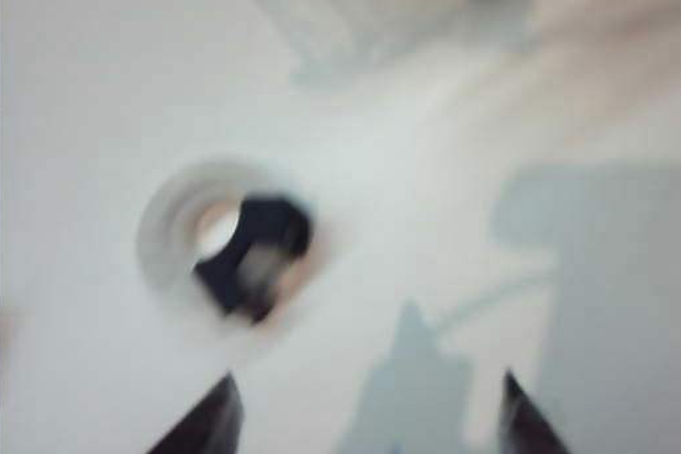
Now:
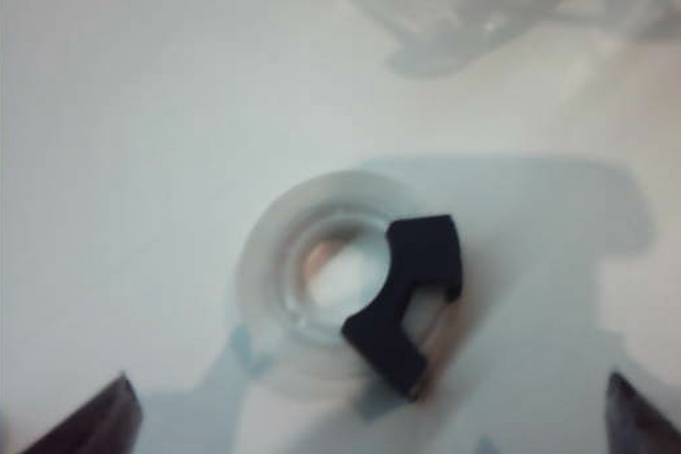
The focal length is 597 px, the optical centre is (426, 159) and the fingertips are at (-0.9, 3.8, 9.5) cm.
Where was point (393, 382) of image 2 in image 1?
[226, 306]
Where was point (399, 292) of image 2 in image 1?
[241, 244]
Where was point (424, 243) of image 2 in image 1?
[266, 210]
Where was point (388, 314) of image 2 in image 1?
[229, 258]
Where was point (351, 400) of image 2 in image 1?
[210, 319]
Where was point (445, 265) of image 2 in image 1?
[278, 227]
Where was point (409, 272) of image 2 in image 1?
[250, 230]
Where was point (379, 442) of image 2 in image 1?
[223, 351]
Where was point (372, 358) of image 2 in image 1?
[215, 289]
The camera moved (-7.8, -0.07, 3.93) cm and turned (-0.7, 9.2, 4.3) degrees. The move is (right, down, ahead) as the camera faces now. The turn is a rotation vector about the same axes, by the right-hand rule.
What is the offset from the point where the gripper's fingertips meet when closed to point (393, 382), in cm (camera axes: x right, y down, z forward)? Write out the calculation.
Match in image 1: (226, 306)
Lens distortion: small
With the camera's turn undone = (226, 306) rotated by (0.7, -9.2, -4.3) degrees = (126, 327)
Parallax in x = 126 - 393 = -267 px
Pixels from centre = 126 - 426 = -300 px
Depth = (focal length * move right - pixels from centre * move ahead) / parallax = (597 * (-7.8) - (-300) * 3.93) / (-267) = (-4656.6 - (-1179)) / (-267) = -3477.6 / (-267) = 13.0 cm
Right of the camera = (x - centre x) * depth / focal length = (393 - 426) * 13.0 / 597 = -0.7 cm
Down from the camera = (y - centre y) * depth / focal length = (382 - 159) * 13.0 / 597 = 4.9 cm
From the fingertips = (right, down, depth) - fingertips = (-0.7, 4.9, 13.0) - (-0.9, 3.8, 9.5) = (0.2, 1.1, 3.5) cm
Is that point where the fingertips would close? no
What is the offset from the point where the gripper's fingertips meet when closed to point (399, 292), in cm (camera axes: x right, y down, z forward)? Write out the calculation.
Match in image 1: (241, 244)
Lens distortion: small
With the camera's turn undone = (241, 244) rotated by (0.7, -9.2, -4.3) degrees = (137, 260)
Parallax in x = 137 - 399 = -262 px
Pixels from centre = 137 - 426 = -289 px
Depth = (focal length * move right - pixels from centre * move ahead) / parallax = (597 * (-7.8) - (-289) * 3.93) / (-262) = (-4656.6 - (-1135.77)) / (-262) = -3520.83 / (-262) = 13.4 cm
Right of the camera = (x - centre x) * depth / focal length = (399 - 426) * 13.4 / 597 = -0.6 cm
Down from the camera = (y - centre y) * depth / focal length = (292 - 159) * 13.4 / 597 = 3.0 cm
From the fingertips = (right, down, depth) - fingertips = (-0.6, 3.0, 13.4) - (-0.9, 3.8, 9.5) = (0.3, -0.8, 3.9) cm
Is that point where the fingertips would close? no
